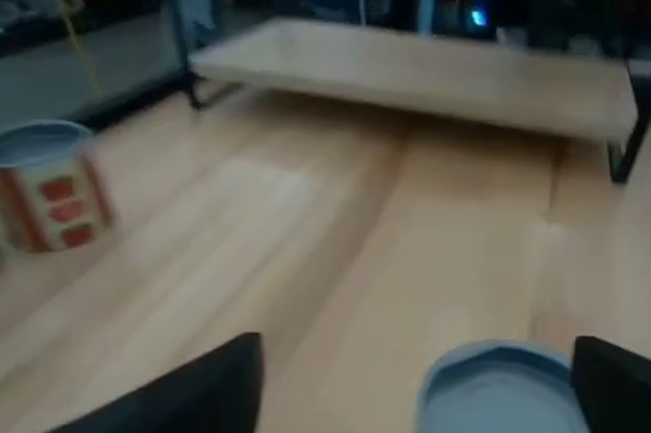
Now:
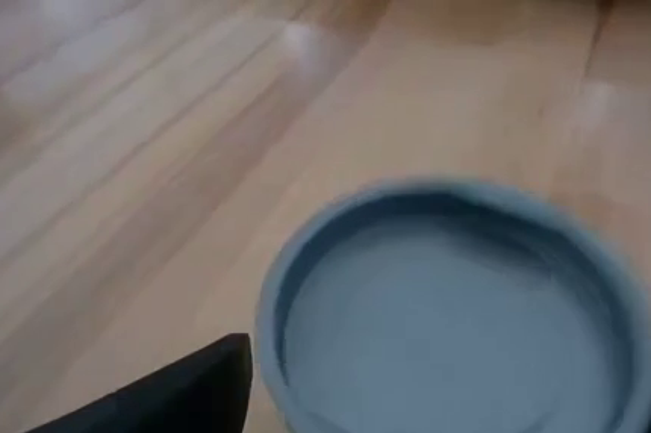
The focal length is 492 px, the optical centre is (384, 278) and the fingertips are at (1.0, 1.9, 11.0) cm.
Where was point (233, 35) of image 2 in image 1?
[293, 195]
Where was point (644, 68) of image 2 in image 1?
[587, 217]
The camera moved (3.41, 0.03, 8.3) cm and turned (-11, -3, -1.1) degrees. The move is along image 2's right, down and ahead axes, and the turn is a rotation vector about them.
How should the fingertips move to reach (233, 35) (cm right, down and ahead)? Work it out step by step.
Match in image 1: (293, 195)
Lens distortion: small
Corrected for the turn = (293, 195) rotated by (11, 3, 1.1) degrees = (318, 93)
Disparity in x = 318 - 233 = 85 px
Pixels from centre = 318 - 384 = -66 px
Depth = (focal length * move right - pixels from centre * move ahead) / disparity = (492 * 3.41 - (-66) * 8.3) / 85 = (1677.72 - (-547.8)) / 85 = 2225.52 / 85 = 26.2 cm
Right of the camera ~ -8.1 cm
Down from the camera ~ -13.1 cm
From the fingertips = (right, down, depth) - fingertips = (-8.1, -13.1, 26.2) - (1.0, 1.9, 11.0) = (-9.1, -15.0, 15.2) cm
Would closing now pinch that exact spot? no
